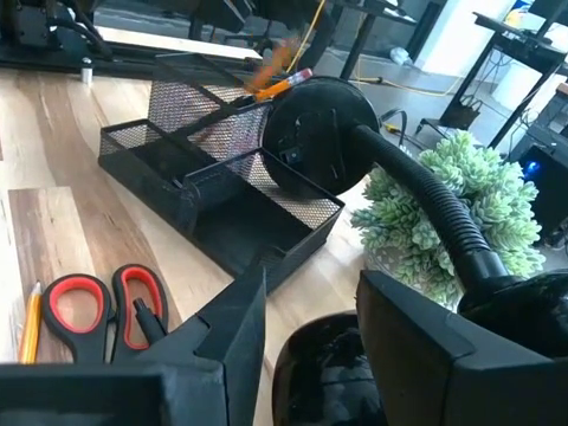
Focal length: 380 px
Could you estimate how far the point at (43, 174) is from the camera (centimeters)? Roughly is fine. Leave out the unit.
32

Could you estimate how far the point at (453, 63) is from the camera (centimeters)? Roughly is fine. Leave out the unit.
467

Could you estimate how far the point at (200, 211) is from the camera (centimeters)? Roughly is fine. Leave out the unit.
33

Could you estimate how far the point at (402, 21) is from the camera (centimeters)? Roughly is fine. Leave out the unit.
269

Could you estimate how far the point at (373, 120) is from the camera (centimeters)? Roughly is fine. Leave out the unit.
38

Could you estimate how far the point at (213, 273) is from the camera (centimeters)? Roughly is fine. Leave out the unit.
30

